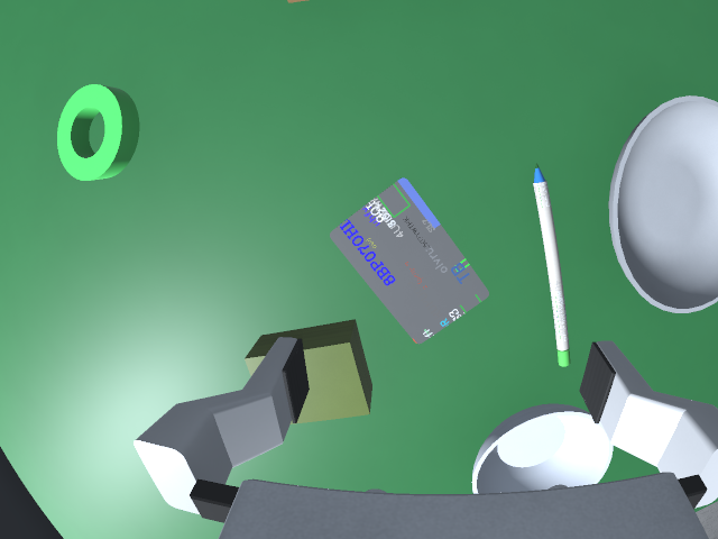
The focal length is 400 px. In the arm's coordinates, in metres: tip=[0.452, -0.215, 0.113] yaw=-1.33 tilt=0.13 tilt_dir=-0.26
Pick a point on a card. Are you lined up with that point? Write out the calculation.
Card: at (410, 262)
Where the gripper would land: (425, 275)
Offset right in the image ≈ -0.009 m
Offset up in the image ≈ 0.008 m
Image right, in the arm's axes = (cos(yaw), sin(yaw)) = (cos(-1.33), sin(-1.33)) = (0.238, -0.971)
Image up, in the arm's axes = (-sin(yaw), cos(yaw)) = (0.971, 0.238)
Move = offset right × image right + offset up × image up = -0.009 × (0.238, -0.971) + 0.008 × (0.971, 0.238) = (0.006, 0.011) m
Goal = tip + move = (0.452, -0.215) + (0.006, 0.011) = (0.458, -0.204) m
Length of the move = √(0.006² + 0.011²) = 0.013 m
Lined up (within 0.02 m)? 0.013 < 0.02, so yes
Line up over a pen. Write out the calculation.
Pen: at (552, 266)
Where the gripper would land: (425, 275)
Offset right in the image ≈ 0.074 m
Offset up in the image ≈ 0.008 m
Image right, in the arm's axes = (cos(yaw), sin(yaw)) = (cos(-1.33), sin(-1.33)) = (0.238, -0.971)
Image up, in the arm's axes = (-sin(yaw), cos(yaw)) = (0.971, 0.238)
Move = offset right × image right + offset up × image up = 0.074 × (0.238, -0.971) + 0.008 × (0.971, 0.238) = (0.025, -0.070) m
Goal = tip + move = (0.452, -0.215) + (0.025, -0.070) = (0.477, -0.285) m
Length of the move = √(0.025² + (-0.070)²) = 0.074 m
Lined up before the move (within 0.02 m)? 0.074 ≥ 0.02, so no
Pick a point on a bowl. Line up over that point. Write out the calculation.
Bowl: at (542, 451)
Where the gripper would land: (425, 275)
Offset right in the image ≈ 0.090 m
Offset up in the image ≈ -0.135 m
Image right, in the arm's axes = (cos(yaw), sin(yaw)) = (cos(-1.33), sin(-1.33)) = (0.238, -0.971)
Image up, in the arm's axes = (-sin(yaw), cos(yaw)) = (0.971, 0.238)
Move = offset right × image right + offset up × image up = 0.090 × (0.238, -0.971) + (-0.135) × (0.971, 0.238) = (-0.110, -0.120) m
Goal = tip + move = (0.452, -0.215) + (-0.110, -0.120) = (0.342, -0.335) m
Length of the move = √((-0.110)² + (-0.120)²) = 0.163 m
Lined up before the move (within 0.02 m)? 0.163 ≥ 0.02, so no
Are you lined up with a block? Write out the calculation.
Block: at (327, 370)
Where the gripper would land: (425, 275)
Offset right in the image ≈ -0.054 m
Offset up in the image ≈ -0.044 m
Image right, in the arm's axes = (cos(yaw), sin(yaw)) = (cos(-1.33), sin(-1.33)) = (0.238, -0.971)
Image up, in the arm's axes = (-sin(yaw), cos(yaw)) = (0.971, 0.238)
Move = offset right × image right + offset up × image up = -0.054 × (0.238, -0.971) + (-0.044) × (0.971, 0.238) = (-0.056, 0.042) m
Goal = tip + move = (0.452, -0.215) + (-0.056, 0.042) = (0.396, -0.173) m
Length of the move = √((-0.056)² + 0.042²) = 0.070 m
Lined up (within 0.02 m)? 0.070 ≥ 0.02, so no
